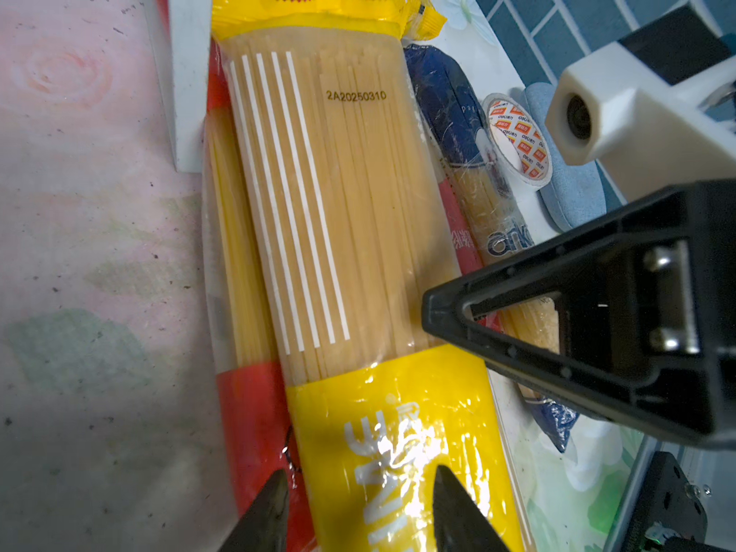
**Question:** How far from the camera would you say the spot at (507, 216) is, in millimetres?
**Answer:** 226mm

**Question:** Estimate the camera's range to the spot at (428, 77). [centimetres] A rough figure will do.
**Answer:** 23cm

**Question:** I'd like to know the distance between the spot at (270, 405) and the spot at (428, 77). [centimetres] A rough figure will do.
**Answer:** 23cm

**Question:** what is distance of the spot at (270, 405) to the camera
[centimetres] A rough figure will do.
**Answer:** 11cm

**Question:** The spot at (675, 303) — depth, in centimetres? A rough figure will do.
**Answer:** 8cm

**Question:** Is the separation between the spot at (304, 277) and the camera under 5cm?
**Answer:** Nope

